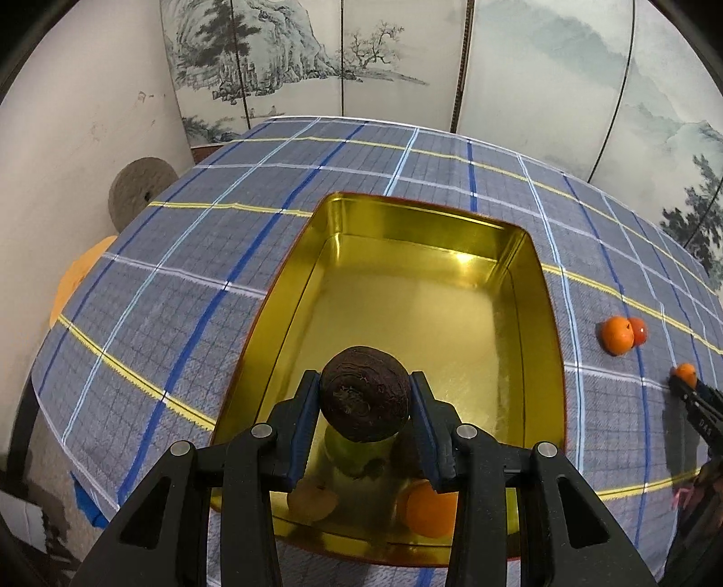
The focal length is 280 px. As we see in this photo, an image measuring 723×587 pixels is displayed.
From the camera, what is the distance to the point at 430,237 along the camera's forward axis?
23.5 cm

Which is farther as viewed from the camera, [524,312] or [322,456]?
[524,312]

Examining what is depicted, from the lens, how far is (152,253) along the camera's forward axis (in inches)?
9.77

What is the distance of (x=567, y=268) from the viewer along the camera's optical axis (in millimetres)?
242

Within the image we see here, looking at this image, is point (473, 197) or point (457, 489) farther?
point (473, 197)

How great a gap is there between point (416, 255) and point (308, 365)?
13.2 cm

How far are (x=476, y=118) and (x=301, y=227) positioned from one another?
73.5 cm

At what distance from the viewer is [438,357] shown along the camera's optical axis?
0.605ft

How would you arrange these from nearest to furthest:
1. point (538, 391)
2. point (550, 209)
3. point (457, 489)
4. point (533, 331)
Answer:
point (457, 489) → point (538, 391) → point (533, 331) → point (550, 209)

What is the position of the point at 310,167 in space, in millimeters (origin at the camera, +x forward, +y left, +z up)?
(344, 71, 190)

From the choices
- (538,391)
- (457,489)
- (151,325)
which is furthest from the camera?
(151,325)

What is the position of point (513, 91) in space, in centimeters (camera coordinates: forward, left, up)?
(52.4, -43.2, 61.0)

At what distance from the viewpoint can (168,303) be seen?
209mm

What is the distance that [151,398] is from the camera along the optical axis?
15.8 centimetres

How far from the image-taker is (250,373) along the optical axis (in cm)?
14.1

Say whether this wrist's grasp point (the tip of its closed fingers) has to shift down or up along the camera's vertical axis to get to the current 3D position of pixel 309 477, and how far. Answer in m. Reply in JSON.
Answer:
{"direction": "down", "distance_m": 0.066}

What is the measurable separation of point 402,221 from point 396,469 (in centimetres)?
18.8

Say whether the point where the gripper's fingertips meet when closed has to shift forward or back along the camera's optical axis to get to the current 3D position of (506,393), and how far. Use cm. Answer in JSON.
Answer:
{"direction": "forward", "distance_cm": 3.8}

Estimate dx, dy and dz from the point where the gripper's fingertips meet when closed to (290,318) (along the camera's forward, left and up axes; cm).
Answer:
(6.1, 5.0, 2.6)

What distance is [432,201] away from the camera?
0.975 ft

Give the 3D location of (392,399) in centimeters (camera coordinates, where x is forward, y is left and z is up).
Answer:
(9.9, -1.1, -3.5)

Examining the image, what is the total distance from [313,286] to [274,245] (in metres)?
0.069

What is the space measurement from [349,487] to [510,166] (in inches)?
19.65

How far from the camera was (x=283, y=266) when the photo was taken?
0.165 meters

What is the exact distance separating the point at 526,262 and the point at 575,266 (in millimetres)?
123

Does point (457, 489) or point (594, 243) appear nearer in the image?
point (457, 489)

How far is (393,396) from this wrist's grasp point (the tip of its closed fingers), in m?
0.034
